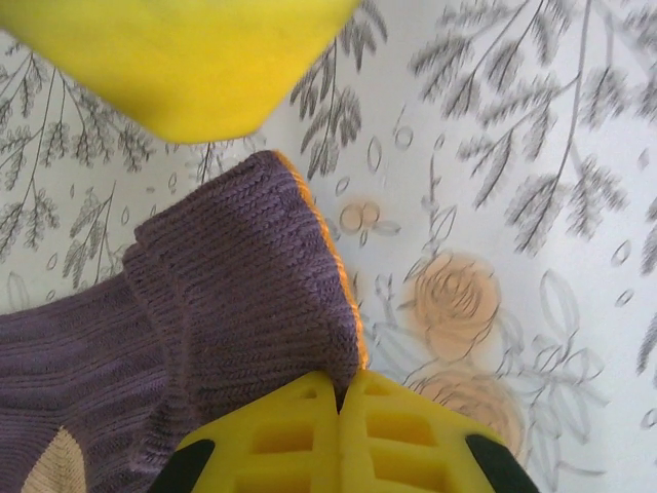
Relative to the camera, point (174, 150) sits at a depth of 15 centimetres.
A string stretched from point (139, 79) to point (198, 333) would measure 7 centimetres.
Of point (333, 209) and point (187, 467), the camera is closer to point (187, 467).
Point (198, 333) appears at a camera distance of 10 centimetres.
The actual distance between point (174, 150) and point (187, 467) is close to 12 centimetres.
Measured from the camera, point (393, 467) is 6 centimetres away.
